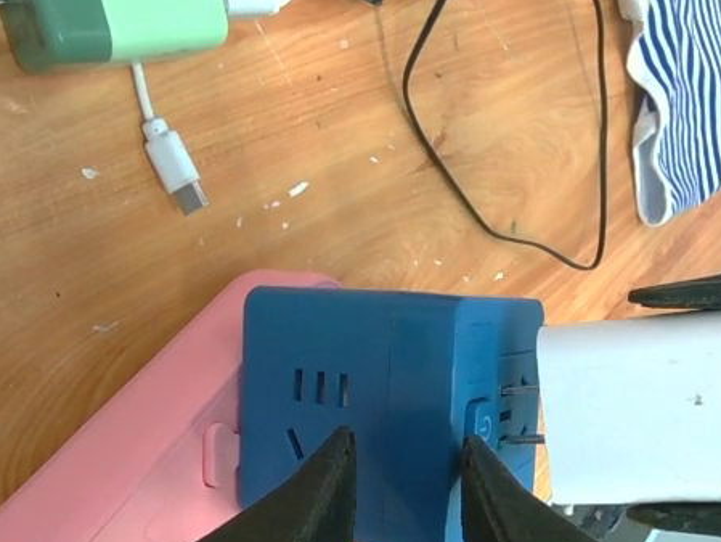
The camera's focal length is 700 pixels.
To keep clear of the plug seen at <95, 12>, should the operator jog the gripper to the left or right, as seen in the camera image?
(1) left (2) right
(2) right
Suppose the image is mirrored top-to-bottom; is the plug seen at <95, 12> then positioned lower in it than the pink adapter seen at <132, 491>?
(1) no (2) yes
(2) yes
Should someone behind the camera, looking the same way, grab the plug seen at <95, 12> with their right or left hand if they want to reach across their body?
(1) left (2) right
(2) right
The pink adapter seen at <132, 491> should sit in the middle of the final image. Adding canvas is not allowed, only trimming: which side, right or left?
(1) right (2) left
(1) right
